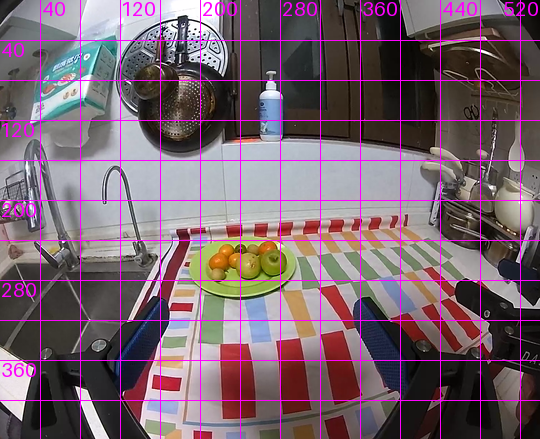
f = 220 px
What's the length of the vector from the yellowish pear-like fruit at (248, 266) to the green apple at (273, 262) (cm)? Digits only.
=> 4.7
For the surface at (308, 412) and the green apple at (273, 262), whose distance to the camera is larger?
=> green apple at (273, 262)
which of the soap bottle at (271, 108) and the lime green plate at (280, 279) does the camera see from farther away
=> soap bottle
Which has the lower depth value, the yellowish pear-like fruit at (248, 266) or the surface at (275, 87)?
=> yellowish pear-like fruit at (248, 266)
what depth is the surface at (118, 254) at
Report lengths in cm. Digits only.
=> 51.7
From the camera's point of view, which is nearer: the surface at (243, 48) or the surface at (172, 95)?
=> surface at (172, 95)
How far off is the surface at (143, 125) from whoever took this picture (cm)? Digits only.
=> 43.8
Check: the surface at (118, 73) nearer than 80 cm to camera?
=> yes
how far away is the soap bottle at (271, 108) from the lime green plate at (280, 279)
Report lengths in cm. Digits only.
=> 40.1
